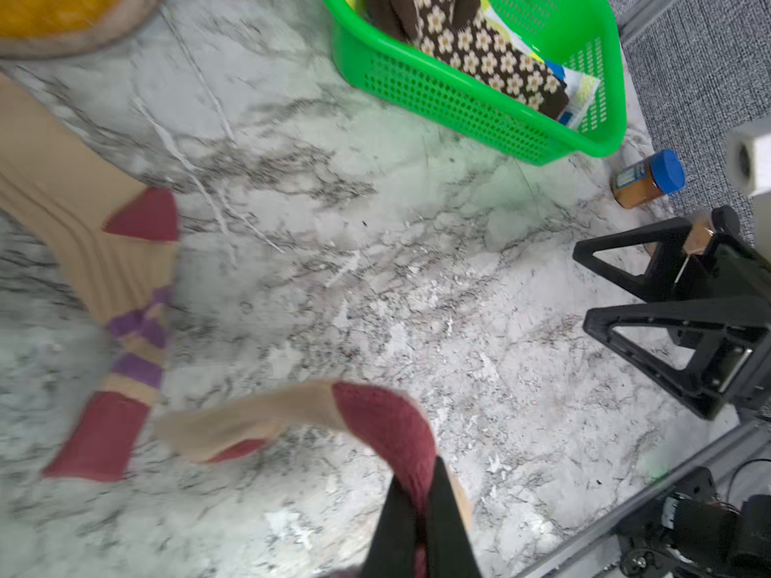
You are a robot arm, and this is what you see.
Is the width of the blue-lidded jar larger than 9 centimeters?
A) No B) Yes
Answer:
A
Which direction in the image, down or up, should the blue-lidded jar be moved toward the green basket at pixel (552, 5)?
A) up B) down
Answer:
A
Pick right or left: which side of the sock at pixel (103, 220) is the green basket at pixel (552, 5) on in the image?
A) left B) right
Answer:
B
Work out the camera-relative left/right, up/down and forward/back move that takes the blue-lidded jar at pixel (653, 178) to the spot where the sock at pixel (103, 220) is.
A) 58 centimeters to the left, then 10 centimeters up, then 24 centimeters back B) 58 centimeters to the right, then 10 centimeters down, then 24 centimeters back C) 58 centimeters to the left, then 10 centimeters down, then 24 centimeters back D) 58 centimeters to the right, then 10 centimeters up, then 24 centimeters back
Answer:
C
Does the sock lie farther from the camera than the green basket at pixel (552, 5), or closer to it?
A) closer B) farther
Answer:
A
